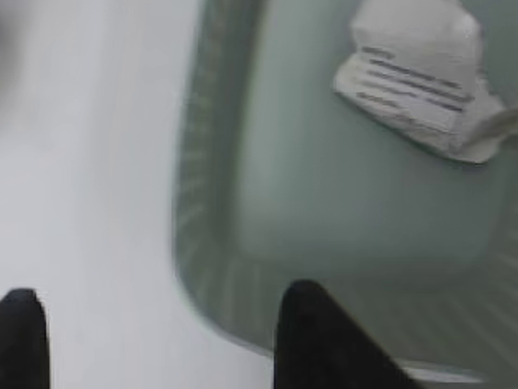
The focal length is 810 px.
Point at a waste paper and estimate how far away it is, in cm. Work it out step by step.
Pixel: (419, 70)
Endpoints: (400, 132), (471, 14)
Size in the image = √((471 - 400)² + (132 - 14)²) = 138 px
Physical size ≈ 5.0 cm
Depth = focal length × physical size / size in the image = 810 × 5.0 / 138 = 29.3 cm
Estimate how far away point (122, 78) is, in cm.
32.9
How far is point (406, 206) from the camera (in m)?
0.328
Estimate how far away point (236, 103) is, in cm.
32.2
